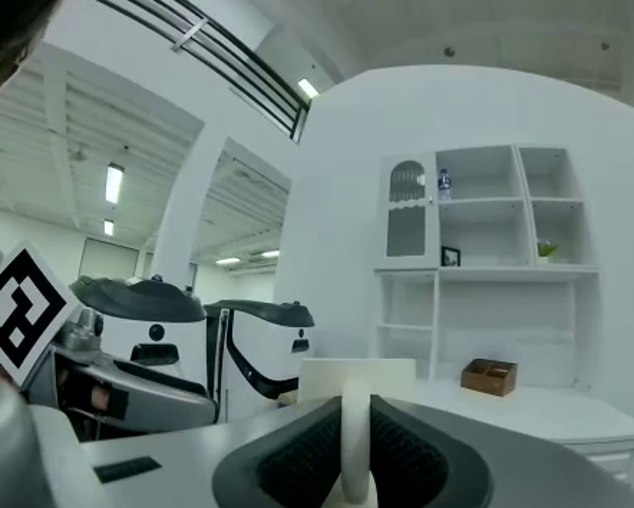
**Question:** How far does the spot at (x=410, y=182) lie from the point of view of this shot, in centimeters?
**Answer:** 100.5

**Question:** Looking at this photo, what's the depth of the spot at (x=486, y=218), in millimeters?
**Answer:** 897

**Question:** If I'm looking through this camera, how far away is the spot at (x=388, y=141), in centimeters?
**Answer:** 158.4

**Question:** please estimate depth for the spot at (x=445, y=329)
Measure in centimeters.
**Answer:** 93.3

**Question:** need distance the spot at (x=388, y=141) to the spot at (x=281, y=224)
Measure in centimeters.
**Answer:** 238.4

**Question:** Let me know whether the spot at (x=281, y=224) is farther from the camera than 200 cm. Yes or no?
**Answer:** yes

